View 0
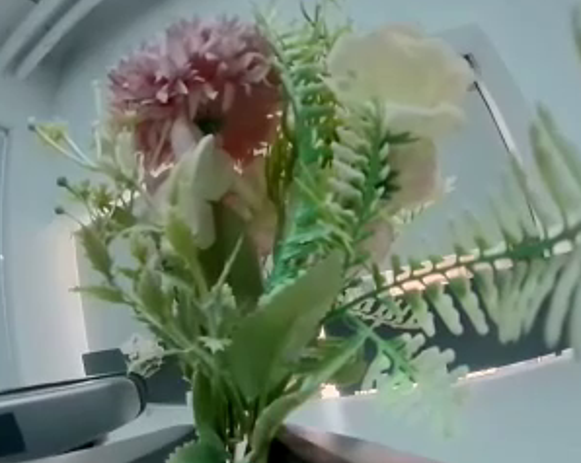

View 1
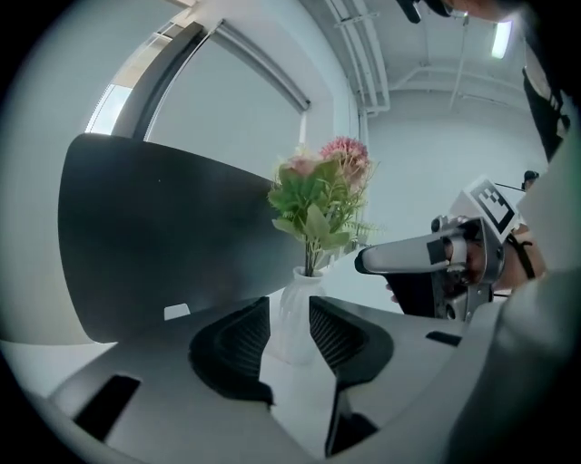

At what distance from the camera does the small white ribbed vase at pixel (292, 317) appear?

0.4 feet, roughly.

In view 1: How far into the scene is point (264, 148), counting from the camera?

Roughly 1.7 feet from the viewpoint.

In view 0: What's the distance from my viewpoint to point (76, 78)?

The camera is 5.1 feet from point (76, 78).

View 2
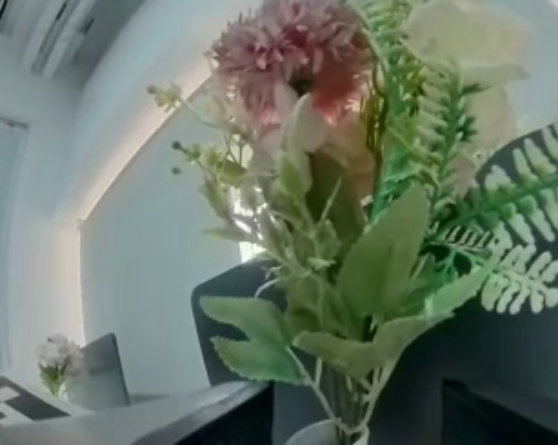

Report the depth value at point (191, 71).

It's about 2.8 feet away.

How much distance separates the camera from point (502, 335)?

I'd estimate 0.4 feet.

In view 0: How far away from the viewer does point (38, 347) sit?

The camera is 3.5 feet from point (38, 347).

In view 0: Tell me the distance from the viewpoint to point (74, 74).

Estimated at 5.1 feet.

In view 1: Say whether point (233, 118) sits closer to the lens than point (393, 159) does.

yes

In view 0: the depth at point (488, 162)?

3.1 feet or so.

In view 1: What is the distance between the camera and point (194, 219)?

It's about 0.5 feet away.

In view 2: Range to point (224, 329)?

Close to 1.0 feet.

